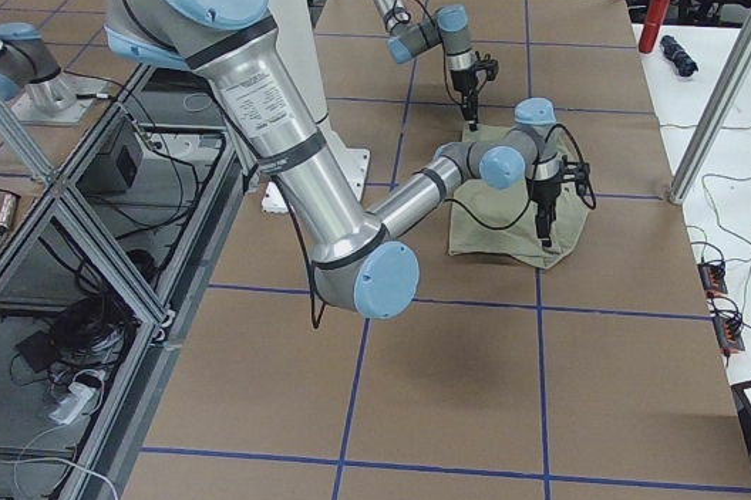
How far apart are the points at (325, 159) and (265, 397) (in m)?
0.605
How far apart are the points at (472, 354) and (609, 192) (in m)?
0.659
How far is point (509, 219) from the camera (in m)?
1.101
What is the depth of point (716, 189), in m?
1.634
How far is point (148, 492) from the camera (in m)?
0.993
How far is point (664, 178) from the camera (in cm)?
150.7
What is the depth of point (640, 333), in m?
1.202
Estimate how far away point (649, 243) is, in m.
1.359
